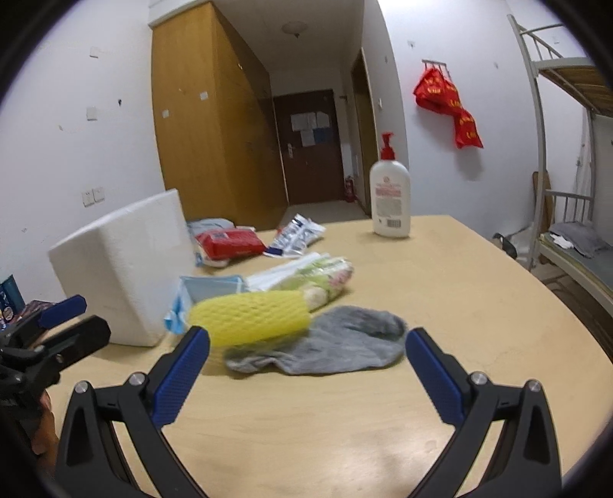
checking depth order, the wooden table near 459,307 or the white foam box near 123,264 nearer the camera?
white foam box
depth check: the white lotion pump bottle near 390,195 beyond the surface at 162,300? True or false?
True
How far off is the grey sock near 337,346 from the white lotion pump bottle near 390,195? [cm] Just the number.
30.4
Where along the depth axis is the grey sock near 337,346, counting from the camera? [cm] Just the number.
20.5
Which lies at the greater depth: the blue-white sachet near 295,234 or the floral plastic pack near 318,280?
blue-white sachet
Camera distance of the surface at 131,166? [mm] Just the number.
1187
